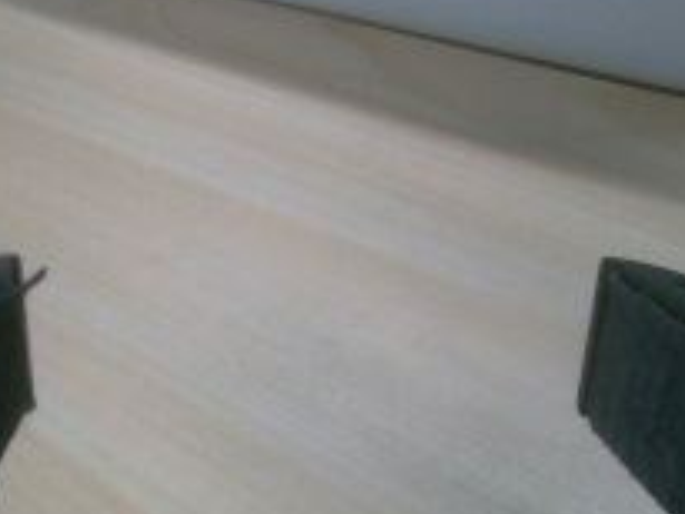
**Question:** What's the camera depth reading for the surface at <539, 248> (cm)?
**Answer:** 17.9 centimetres.

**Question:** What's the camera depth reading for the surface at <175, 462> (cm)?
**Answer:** 16.6 centimetres.

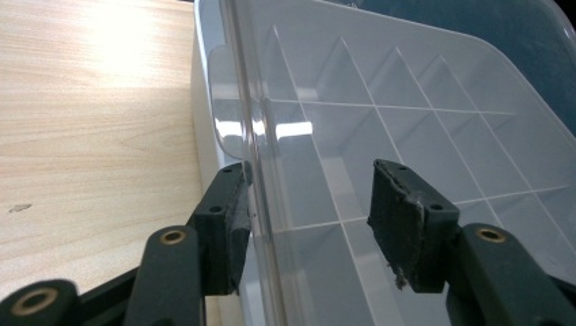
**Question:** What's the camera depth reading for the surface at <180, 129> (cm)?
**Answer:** 21.3 centimetres.

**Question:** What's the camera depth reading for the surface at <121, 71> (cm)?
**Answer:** 22.0 centimetres.

